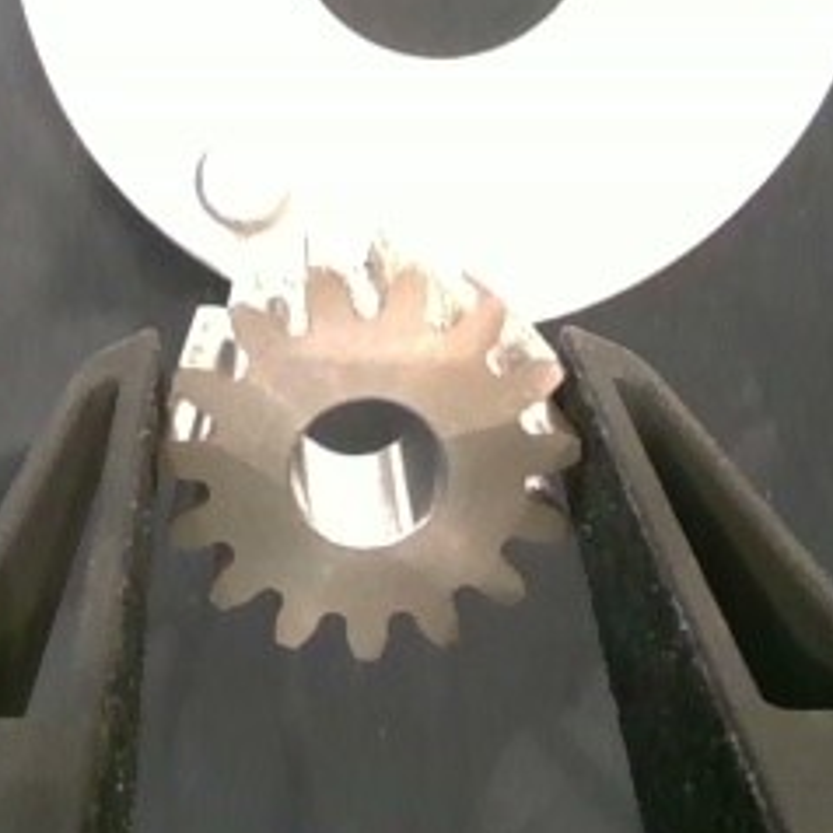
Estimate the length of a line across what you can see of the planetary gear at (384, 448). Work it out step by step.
Physical span ≈ 3.7 cm
Endpoints: (195, 484), (559, 415)
Apparent span = sqrt((559 - 195)^2 + (484 - 415)^2) = 370 px
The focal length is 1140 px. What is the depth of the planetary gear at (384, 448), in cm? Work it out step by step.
Distance from the camera = focal length * physical span / apparent span = 1140 * 3.7 / 370 = 11.4 cm
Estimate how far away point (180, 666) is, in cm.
21.0
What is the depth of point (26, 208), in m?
0.194
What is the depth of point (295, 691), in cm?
21.1
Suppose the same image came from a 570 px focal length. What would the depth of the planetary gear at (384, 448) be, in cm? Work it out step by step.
Distance from the camera = focal length * physical span / apparent span = 570 * 3.7 / 370 = 5.7 cm
